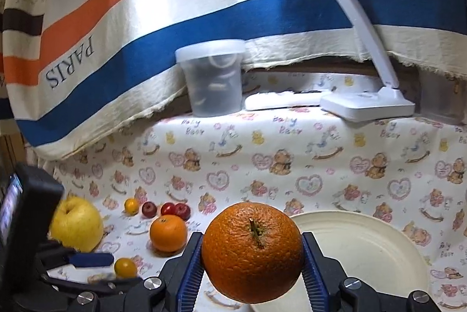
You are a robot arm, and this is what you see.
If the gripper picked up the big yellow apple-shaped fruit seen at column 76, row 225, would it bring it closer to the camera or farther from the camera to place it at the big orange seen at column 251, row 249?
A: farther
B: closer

B

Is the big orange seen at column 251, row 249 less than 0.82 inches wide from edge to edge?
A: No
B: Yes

A

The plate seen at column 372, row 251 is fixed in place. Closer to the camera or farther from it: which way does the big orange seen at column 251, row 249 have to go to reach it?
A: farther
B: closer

A

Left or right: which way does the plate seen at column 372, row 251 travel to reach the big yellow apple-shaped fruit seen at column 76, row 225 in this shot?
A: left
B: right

A

